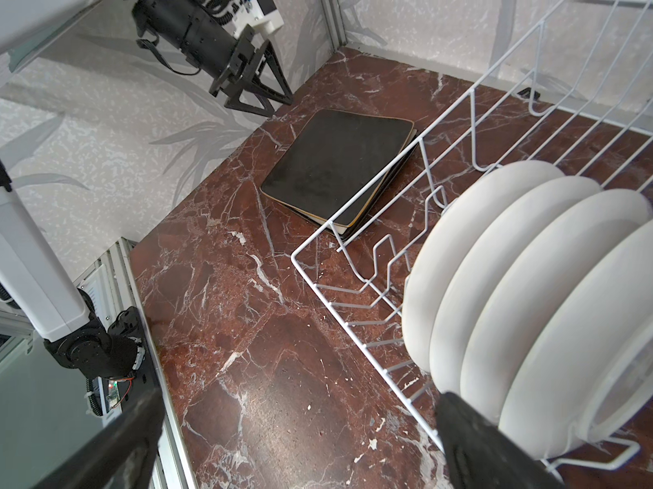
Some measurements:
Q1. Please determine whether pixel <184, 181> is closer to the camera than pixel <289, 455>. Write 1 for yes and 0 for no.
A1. 0

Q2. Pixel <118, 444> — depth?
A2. 65 millimeters

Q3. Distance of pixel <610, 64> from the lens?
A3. 403 millimeters

